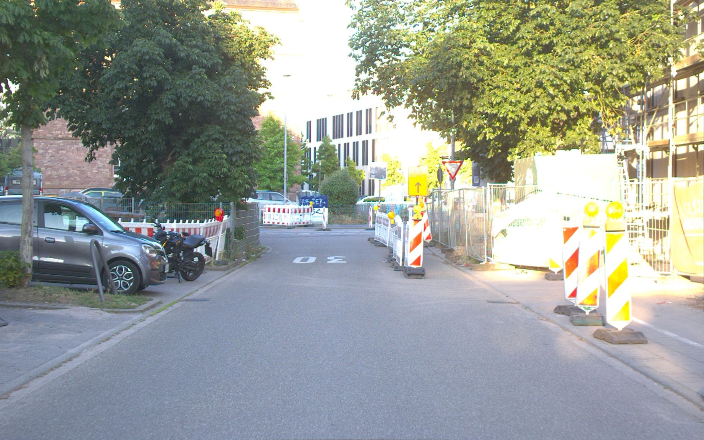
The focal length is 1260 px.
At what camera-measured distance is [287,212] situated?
67.0 meters

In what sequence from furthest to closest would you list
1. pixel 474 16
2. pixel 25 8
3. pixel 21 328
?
pixel 474 16 → pixel 25 8 → pixel 21 328

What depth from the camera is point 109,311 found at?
1733 cm

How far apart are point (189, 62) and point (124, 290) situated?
16871 millimetres

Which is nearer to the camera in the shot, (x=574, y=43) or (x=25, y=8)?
(x=25, y=8)

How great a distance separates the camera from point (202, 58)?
32.8 meters

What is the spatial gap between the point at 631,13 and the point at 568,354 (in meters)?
20.8

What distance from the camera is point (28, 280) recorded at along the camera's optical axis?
1849cm

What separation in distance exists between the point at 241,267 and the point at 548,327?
1486cm

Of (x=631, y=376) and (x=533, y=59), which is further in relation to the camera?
(x=533, y=59)

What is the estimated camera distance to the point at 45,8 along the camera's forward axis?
718 inches

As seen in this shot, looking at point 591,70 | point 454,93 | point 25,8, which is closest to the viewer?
point 25,8

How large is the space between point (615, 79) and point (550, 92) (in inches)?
74.5

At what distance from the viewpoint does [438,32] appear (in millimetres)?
33543

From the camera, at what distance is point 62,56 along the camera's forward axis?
58.5 feet

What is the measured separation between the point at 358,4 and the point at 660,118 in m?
13.4

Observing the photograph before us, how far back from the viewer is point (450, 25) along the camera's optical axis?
33.4 meters

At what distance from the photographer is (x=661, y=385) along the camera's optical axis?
1127 cm

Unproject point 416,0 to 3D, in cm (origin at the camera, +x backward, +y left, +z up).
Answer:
(-3362, -180, 570)

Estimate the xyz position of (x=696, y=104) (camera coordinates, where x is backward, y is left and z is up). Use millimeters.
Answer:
(-37334, -10308, 3269)

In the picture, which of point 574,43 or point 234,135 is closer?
point 574,43

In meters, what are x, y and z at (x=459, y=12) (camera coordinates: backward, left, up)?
(-32.15, -2.81, 5.16)

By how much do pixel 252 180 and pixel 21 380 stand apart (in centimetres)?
2156
